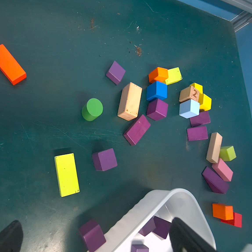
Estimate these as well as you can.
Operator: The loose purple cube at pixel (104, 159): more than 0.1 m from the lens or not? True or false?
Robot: true
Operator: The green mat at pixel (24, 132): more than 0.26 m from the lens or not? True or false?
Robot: false
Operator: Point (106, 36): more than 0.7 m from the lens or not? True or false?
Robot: false
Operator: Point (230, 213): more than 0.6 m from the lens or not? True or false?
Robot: false
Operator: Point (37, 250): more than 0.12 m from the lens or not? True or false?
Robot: true
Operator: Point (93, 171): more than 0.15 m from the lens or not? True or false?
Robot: true
